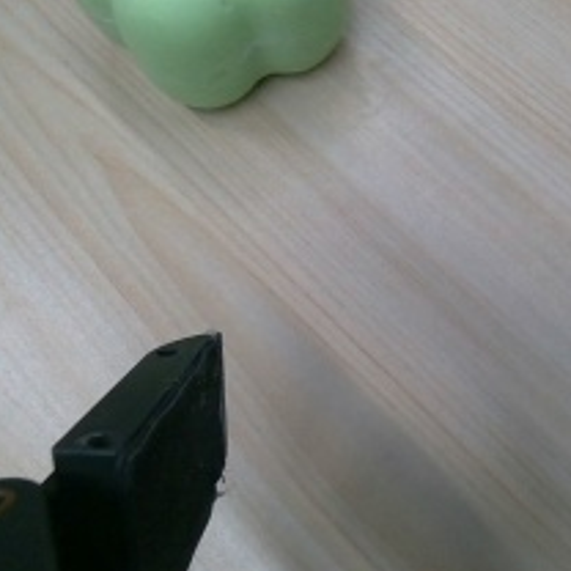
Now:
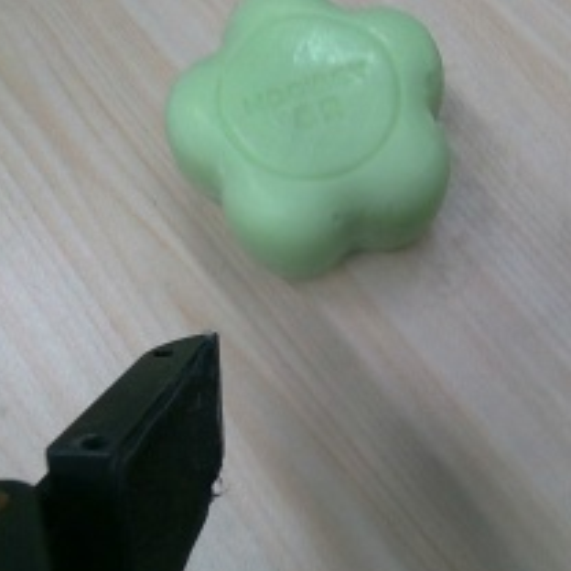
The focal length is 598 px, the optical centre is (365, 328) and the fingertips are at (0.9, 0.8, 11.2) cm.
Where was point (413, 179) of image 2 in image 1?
out of view
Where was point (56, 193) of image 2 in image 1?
out of view
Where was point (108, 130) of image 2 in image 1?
[19, 4]
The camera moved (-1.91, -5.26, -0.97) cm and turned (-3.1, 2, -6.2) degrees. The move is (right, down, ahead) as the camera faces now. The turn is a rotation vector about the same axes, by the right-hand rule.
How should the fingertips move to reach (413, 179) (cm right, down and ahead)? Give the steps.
Match in image 1: out of view, so can't triangulate
Depth by eye ≈ 12.5 cm
Right of the camera = (x - centre x) · depth / focal length = (413 - 365) · 12.5 / 598 = 1.0 cm
Down from the camera = (y - centre y) · depth / focal length = (179 - 328) · 12.5 / 598 = -3.1 cm
Offset = (right, down, depth) - fingertips = (1.0, -3.1, 12.5) - (0.9, 0.8, 11.2) = (0.1, -3.9, 1.3) cm
If I closed now, would that point be between the fingertips? no
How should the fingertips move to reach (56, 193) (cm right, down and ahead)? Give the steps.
Match in image 1: out of view, so can't triangulate
Depth by eye ≈ 15.7 cm
Right of the camera = (x - centre x) · depth / focal length = (56 - 365) · 15.7 / 598 = -8.1 cm
Down from the camera = (y - centre y) · depth / focal length = (193 - 328) · 15.7 / 598 = -3.5 cm
Offset = (right, down, depth) - fingertips = (-8.1, -3.5, 15.7) - (0.9, 0.8, 11.2) = (-9.0, -4.3, 4.5) cm
If I closed now, would that point be between the fingertips? no
